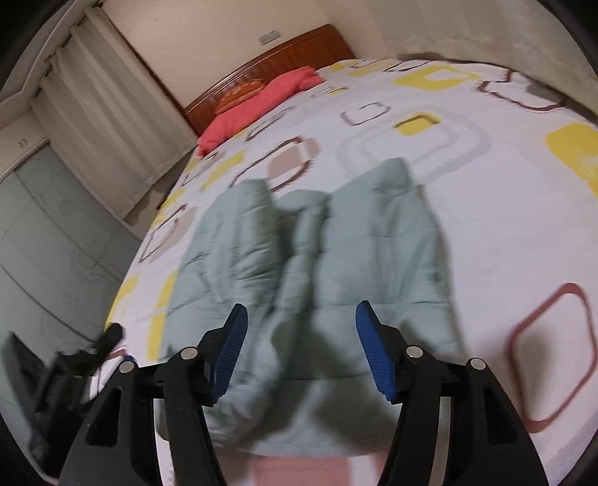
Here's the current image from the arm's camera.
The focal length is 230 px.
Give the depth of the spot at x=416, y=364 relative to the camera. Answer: Approximately 6.5 cm
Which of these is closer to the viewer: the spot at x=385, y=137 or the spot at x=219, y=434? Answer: The spot at x=219, y=434
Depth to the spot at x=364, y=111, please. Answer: Approximately 46.6 cm
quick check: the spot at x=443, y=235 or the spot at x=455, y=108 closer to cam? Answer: The spot at x=443, y=235
